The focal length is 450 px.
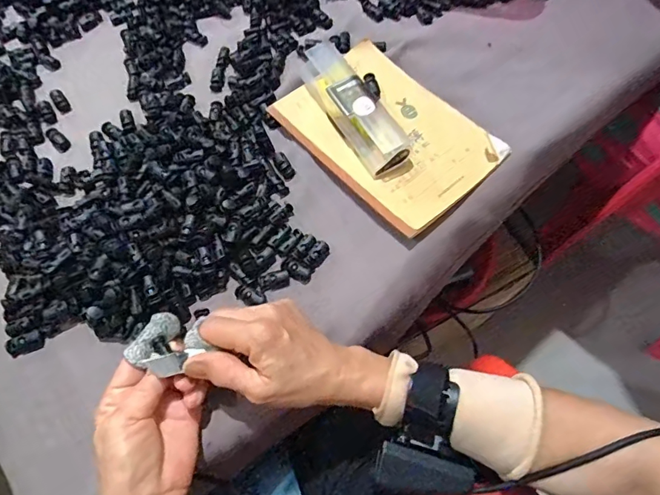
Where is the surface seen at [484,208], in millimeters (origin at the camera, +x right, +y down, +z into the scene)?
(151, -38, 440)

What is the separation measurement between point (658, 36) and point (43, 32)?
72.6 centimetres

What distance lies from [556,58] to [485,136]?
0.143m

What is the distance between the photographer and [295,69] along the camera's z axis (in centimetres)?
51.0

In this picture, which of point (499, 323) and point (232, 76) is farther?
point (499, 323)

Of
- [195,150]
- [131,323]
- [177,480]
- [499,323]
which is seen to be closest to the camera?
[177,480]

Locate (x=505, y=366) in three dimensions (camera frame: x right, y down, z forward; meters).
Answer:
(0.154, 0.105, 0.396)

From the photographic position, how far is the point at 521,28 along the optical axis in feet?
1.697

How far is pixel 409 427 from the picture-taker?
1.094ft

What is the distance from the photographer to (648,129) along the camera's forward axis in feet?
1.941

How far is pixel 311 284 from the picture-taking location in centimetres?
40.8

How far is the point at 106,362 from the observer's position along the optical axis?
14.76 inches

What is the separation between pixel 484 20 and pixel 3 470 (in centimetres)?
63.4

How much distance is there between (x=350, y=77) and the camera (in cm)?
45.3

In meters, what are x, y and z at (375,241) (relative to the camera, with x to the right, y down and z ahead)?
(0.043, -0.006, 0.425)

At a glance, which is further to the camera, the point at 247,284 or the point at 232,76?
the point at 232,76

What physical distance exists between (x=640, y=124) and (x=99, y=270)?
0.667 m

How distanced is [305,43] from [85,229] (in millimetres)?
318

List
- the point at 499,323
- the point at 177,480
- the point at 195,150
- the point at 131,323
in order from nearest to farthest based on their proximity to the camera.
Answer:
1. the point at 177,480
2. the point at 131,323
3. the point at 195,150
4. the point at 499,323

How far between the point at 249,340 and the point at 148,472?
4.12 inches

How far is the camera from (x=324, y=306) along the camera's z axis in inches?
15.64

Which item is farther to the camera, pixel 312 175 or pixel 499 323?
pixel 499 323

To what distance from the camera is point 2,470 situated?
339mm
